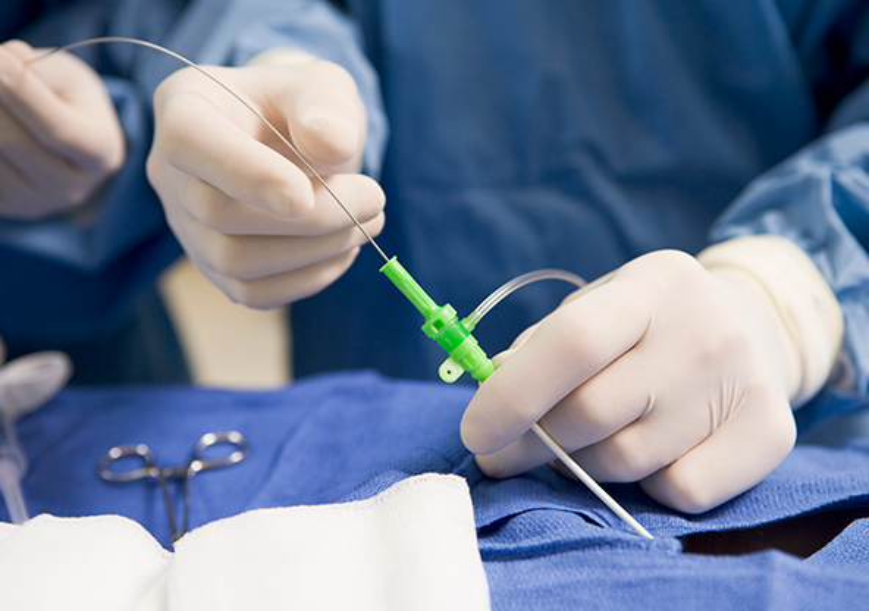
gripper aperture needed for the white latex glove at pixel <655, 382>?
99 millimeters
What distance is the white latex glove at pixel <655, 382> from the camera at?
317 millimeters
